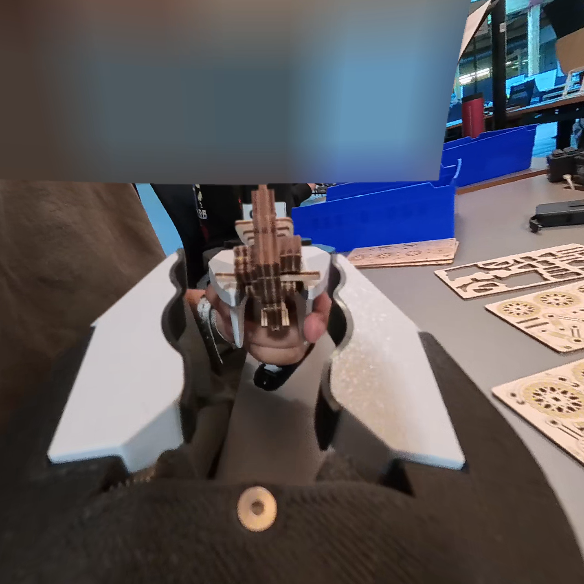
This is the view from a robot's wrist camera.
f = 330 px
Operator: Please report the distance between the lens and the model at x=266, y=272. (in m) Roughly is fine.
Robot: 0.12 m
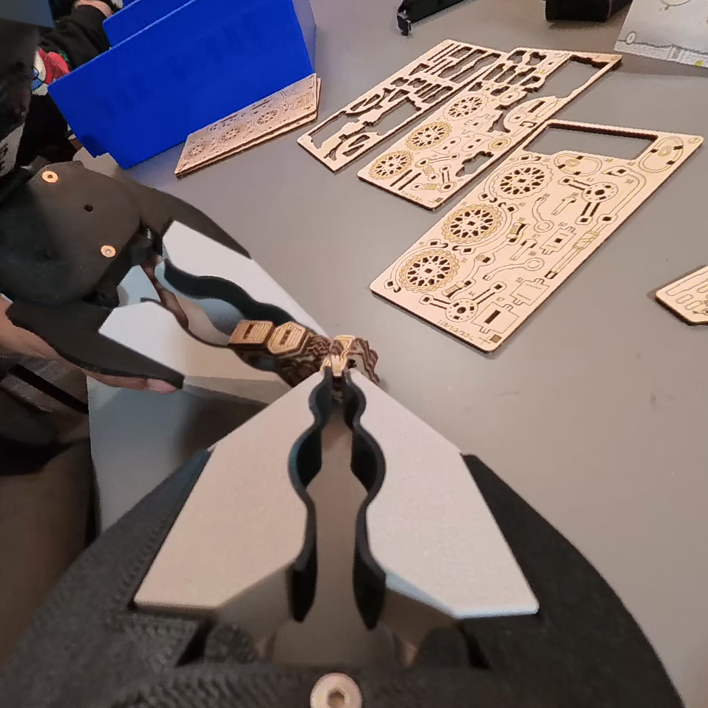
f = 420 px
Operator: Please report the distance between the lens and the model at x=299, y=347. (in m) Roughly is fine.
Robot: 0.20 m
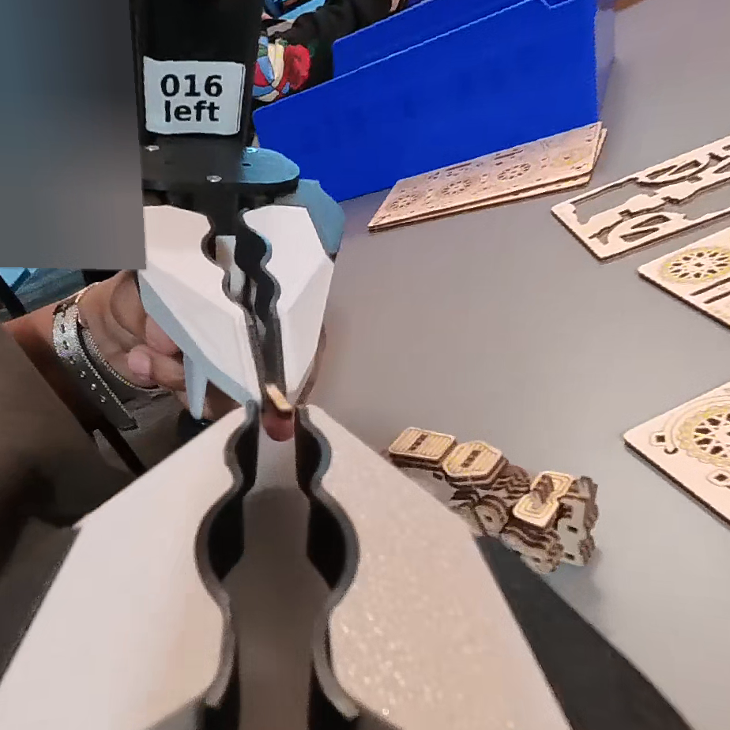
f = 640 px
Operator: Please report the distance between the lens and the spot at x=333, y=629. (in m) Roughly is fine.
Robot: 0.07 m
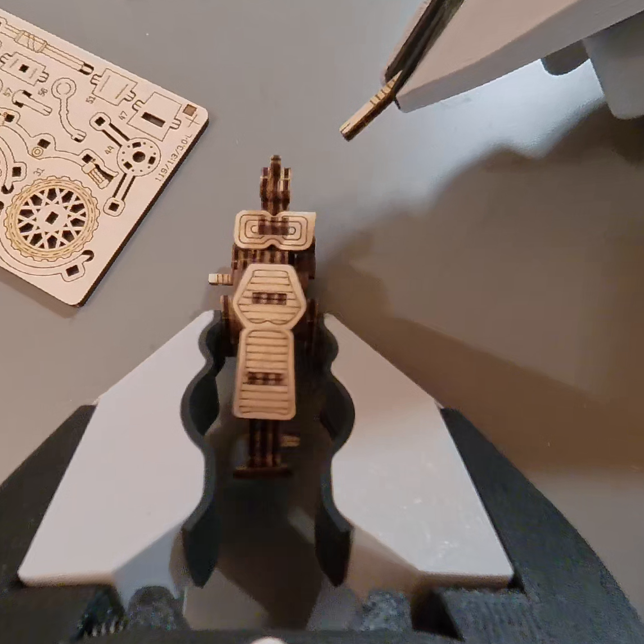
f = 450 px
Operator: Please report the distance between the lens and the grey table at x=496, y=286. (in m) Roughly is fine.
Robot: 0.17 m
